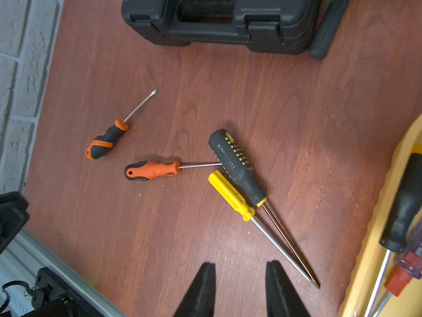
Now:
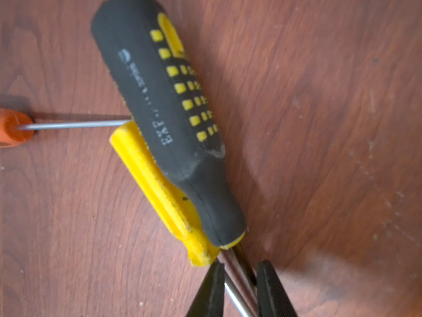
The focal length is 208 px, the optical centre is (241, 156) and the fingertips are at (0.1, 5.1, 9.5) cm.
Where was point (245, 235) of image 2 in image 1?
[266, 200]
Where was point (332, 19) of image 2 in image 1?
[289, 126]
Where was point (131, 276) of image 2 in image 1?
[212, 235]
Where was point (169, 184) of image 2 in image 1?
[233, 184]
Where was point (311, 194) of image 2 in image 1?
[288, 189]
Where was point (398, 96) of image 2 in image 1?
[315, 150]
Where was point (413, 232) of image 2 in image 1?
[331, 203]
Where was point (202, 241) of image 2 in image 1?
[246, 208]
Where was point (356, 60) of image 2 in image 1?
[298, 139]
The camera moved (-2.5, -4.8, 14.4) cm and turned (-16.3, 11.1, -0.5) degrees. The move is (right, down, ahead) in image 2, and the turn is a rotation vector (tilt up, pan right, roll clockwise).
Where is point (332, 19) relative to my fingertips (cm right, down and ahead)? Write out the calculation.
Match in image 1: (289, 126)
Lens distortion: small
With the camera's turn undone = (289, 126) rotated by (16.3, -11.1, 0.5) degrees = (250, 63)
Parallax in x = 250 - 332 = -82 px
Pixels from centre = 250 - 241 = 9 px
Depth = (focal length * move right - pixels from centre * move ahead) / parallax = (208 * (-2.5) - 9 * 14.4) / (-82) = (-520 - 129.6) / (-82) = -649.6 / (-82) = 7.9 cm
Right of the camera ~ 3.5 cm
Down from the camera ~ -4.9 cm
From the fingertips = (right, down, depth) - fingertips = (3.5, -4.9, 7.9) - (0.1, 5.1, 9.5) = (3.4, -10.0, -1.6) cm
Is that point where the fingertips would close? no
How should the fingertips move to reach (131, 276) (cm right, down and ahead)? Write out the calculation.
Match in image 1: (212, 235)
Lens distortion: small
With the camera's turn undone = (212, 235) rotated by (16.3, -11.1, 0.5) degrees = (172, 174)
Parallax in y = 174 - 276 = -102 px
Pixels from centre = 174 - 156 = 18 px
Depth = (focal length * move down - pixels from centre * move ahead) / parallax = (208 * (-4.8) - 18 * 14.4) / (-102) = (-998.4 - 259.2) / (-102) = -1257.6 / (-102) = 12.3 cm
Right of the camera ~ -6.5 cm
Down from the camera ~ 6.6 cm
From the fingertips = (right, down, depth) - fingertips = (-6.5, 6.6, 12.3) - (0.1, 5.1, 9.5) = (-6.6, 1.5, 2.8) cm
Is that point where the fingertips would close? no
